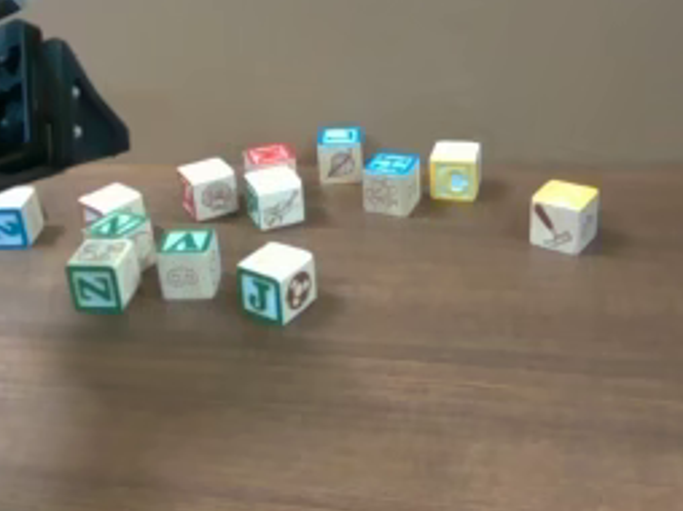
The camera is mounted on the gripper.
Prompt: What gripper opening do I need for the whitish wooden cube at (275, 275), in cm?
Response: To grasp the whitish wooden cube at (275, 275), the gripper must open about 4.0 centimeters.

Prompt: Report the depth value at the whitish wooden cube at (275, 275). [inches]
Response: In this image, the depth of the whitish wooden cube at (275, 275) is roughly 17.9 inches.

